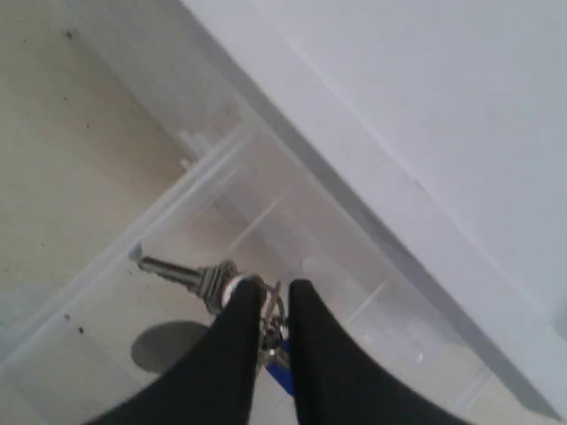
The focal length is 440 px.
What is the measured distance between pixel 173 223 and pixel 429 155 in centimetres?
24.0

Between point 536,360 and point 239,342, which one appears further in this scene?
point 536,360

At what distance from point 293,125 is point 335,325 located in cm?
7.5

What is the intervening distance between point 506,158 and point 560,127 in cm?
3.1

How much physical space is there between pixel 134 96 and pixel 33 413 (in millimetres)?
246

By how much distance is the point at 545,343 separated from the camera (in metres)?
0.151

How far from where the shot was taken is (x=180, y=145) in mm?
363

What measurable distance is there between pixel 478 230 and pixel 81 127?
1.007 feet

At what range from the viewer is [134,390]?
330 mm

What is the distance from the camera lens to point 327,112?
0.152 meters

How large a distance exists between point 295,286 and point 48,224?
0.286 meters

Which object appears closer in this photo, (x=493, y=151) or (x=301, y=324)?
(x=301, y=324)

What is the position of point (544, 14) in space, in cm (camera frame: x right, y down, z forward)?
(11.4, -7.8, 19.1)

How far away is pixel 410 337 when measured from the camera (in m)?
0.374

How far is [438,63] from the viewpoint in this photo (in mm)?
174

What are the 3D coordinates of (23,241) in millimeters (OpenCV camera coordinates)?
(-191, 35, 326)

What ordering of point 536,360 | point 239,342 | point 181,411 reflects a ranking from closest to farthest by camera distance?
point 181,411
point 239,342
point 536,360

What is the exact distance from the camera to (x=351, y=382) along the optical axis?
71 millimetres

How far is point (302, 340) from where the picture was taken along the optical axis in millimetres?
94

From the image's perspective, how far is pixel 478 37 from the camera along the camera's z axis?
181 millimetres

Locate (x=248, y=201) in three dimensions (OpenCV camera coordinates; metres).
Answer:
(-0.028, 0.006, 0.367)

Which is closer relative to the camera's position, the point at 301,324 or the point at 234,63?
the point at 301,324

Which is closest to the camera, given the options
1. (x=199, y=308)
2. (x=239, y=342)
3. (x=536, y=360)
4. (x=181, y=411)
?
(x=181, y=411)
